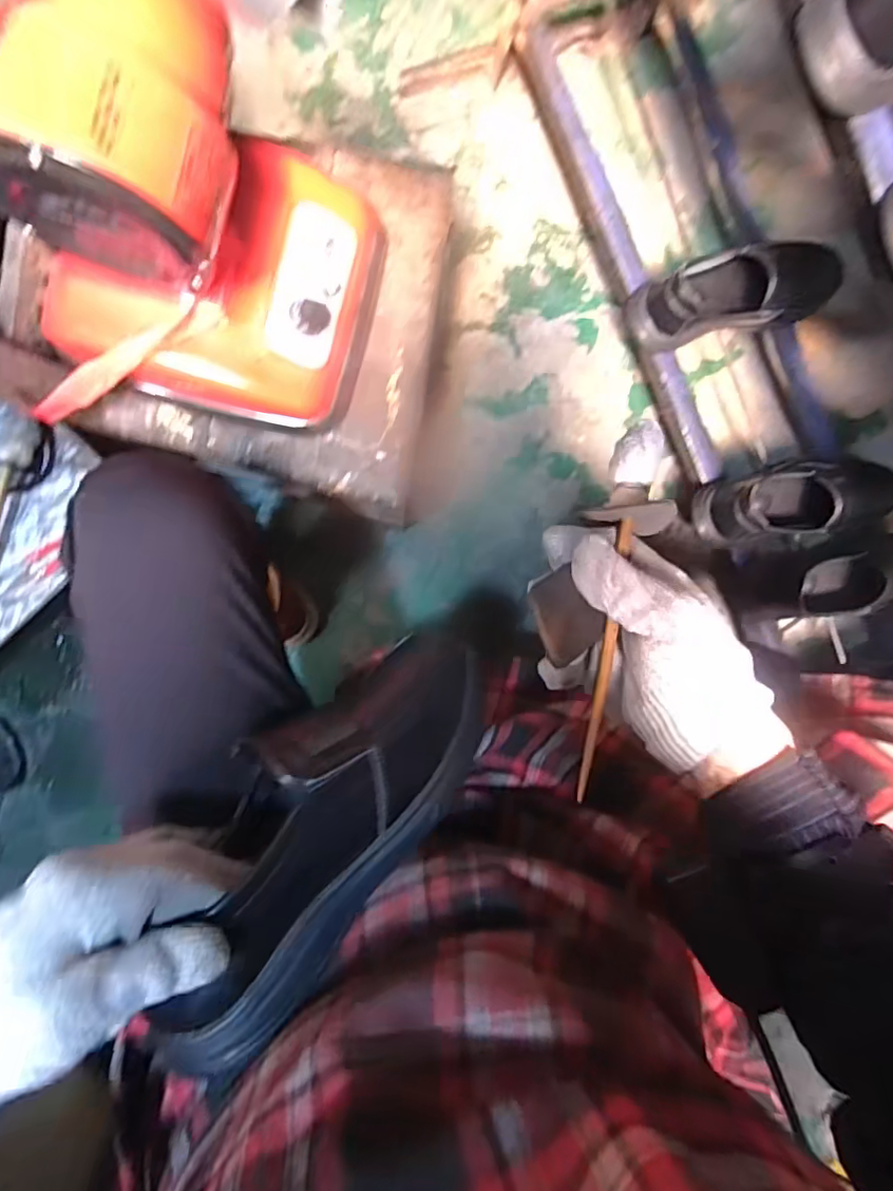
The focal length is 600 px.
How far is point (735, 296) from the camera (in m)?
0.675
